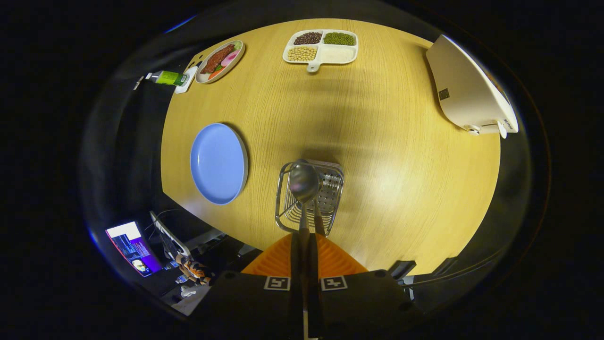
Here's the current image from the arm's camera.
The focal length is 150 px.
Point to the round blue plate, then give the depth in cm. 218,162, 33.8 cm
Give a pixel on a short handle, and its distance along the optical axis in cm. 313,67, 23.3 cm
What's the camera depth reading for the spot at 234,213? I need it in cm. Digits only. 35.1
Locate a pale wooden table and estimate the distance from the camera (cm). 400,156, 22.9 cm
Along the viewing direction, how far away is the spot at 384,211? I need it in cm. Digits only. 24.9
